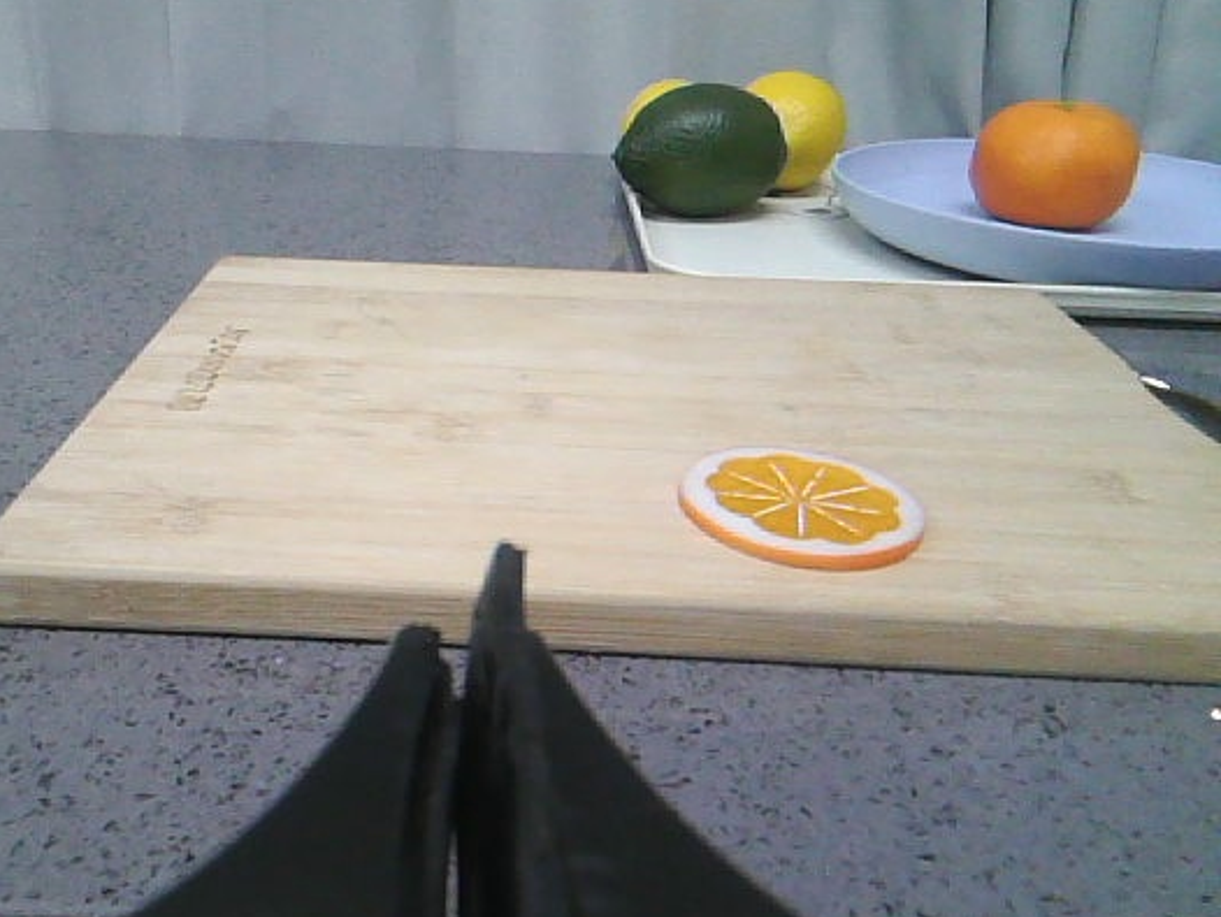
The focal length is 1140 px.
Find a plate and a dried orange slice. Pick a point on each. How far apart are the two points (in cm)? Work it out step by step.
Plate: at (1110, 254), depth ≈ 46.1 cm
Dried orange slice: at (785, 504), depth ≈ 28.0 cm
Gap across the image ≈ 20.1 cm
Depth gap = 46.1 − 28.0 = 18.1 cm
Straight-line distance = √(gap across the image² + depth gap²) = √(20.1² + 18.1²) = 27.0 cm
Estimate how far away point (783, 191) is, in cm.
66.4
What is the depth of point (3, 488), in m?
0.32
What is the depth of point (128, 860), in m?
0.20
